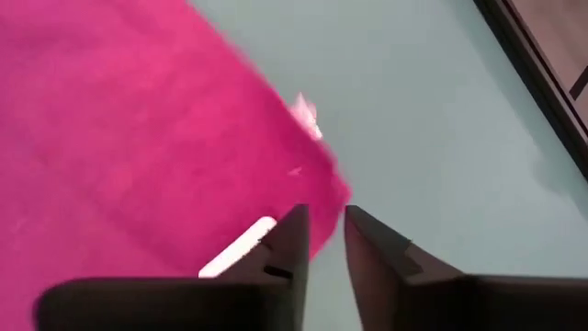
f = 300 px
Relative to the gripper, how far over to the left or right is the small white tag at [235, 249]? About 4.6 cm left.
Relative to the gripper, how far over to the left or right is the cloth at [156, 143]? About 8.9 cm left.
Please estimate how far the small white tag at [235, 249] lies ahead of the gripper tips along its pointing axis. The small white tag at [235, 249] is 4.7 cm ahead.
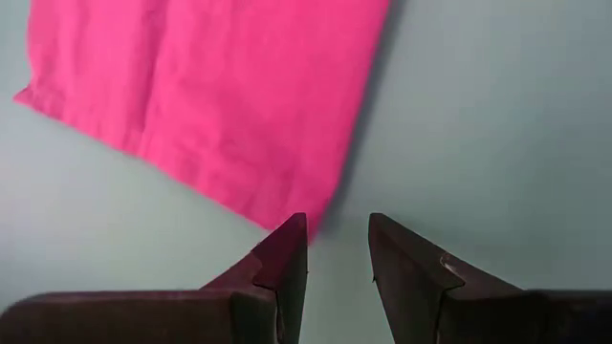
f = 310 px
Relative to the gripper, how far over to the left or right is the cloth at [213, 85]? About 5.1 cm left.
Please estimate how far the cloth lies ahead of the gripper tips along its pointing axis. The cloth is 4.0 cm ahead.
